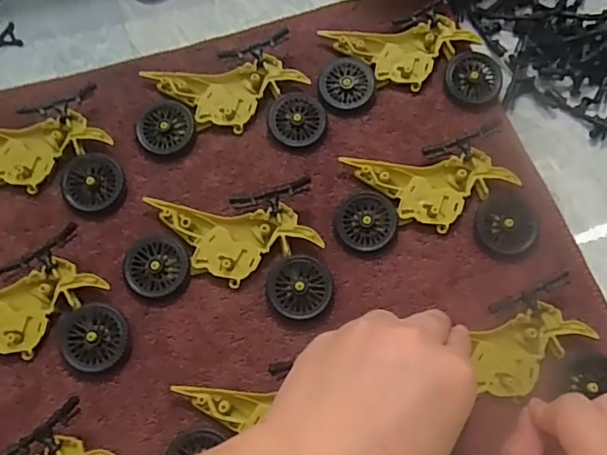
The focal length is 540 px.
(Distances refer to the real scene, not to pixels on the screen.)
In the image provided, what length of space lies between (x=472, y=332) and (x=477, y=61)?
182mm

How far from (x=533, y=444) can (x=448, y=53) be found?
24.6 centimetres

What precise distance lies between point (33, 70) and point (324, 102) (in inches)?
7.95

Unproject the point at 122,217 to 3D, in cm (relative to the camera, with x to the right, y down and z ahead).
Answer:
(-11.1, -0.6, 33.3)

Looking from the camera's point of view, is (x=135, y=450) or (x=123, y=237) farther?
(x=123, y=237)

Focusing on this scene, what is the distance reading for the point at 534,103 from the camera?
0.37 metres

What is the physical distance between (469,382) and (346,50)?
9.40 inches

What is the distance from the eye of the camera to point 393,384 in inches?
8.35

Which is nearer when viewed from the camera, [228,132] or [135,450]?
[135,450]

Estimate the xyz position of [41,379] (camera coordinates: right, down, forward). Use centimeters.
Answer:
(-14.5, 8.4, 30.0)

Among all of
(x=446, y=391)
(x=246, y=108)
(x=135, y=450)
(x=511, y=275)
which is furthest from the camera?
(x=246, y=108)

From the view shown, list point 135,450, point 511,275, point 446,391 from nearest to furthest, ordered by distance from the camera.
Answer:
point 446,391, point 135,450, point 511,275

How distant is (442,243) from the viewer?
0.33 meters

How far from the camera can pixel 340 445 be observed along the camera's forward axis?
20.0 cm

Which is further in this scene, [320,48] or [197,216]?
[320,48]

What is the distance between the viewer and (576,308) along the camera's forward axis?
31.6cm

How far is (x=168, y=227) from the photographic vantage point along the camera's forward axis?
12.89 inches

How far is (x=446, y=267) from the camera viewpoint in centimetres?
32.5

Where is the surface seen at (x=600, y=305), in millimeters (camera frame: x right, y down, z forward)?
(174, 46, 319)

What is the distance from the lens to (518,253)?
1.057 ft

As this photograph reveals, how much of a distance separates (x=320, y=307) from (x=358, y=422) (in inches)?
4.23

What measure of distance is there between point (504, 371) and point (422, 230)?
92 mm

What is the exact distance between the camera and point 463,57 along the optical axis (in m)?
0.36
